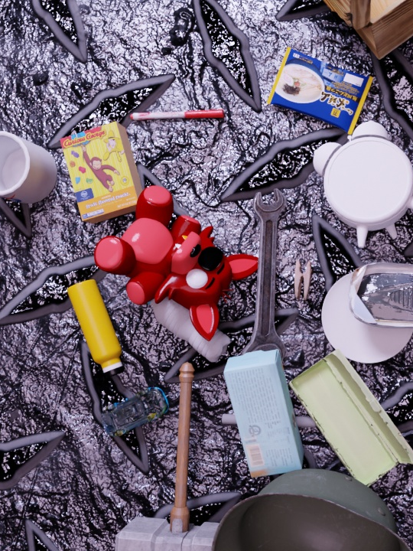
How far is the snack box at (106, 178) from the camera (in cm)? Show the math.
Opposite edges: (90, 129), (116, 216)
Real size ≈ 13.6 cm
Apparent size = √((116 - 90)² + (216 - 129)²) = 91 px
Focal length ≈ 700 px
Depth = focal length × real size / apparent size = 700 × 13.6 / 91 = 104.6 cm
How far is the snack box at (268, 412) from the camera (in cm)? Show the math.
Opposite edges: (249, 352), (278, 474)
Real size ≈ 17.6 cm
Apparent size = √((278 - 249)² + (474 - 352)²) = 125 px
Depth = focal length × real size / apparent size = 700 × 17.6 / 125 = 98.6 cm
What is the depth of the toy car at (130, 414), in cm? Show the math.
Opposite edges: (103, 425), (166, 397)
Real size ≈ 10.3 cm
Apparent size = √((166 - 103)² + (425 - 397)²) = 69 px
Depth = focal length × real size / apparent size = 700 × 10.3 / 69 = 104.5 cm
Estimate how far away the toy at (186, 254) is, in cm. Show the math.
Opposite edges: (97, 243), (216, 332)
Real size ≈ 21.1 cm
Apparent size = √((216 - 97)² + (332 - 243)²) = 149 px
Depth = focal length × real size / apparent size = 700 × 21.1 / 149 = 99.1 cm
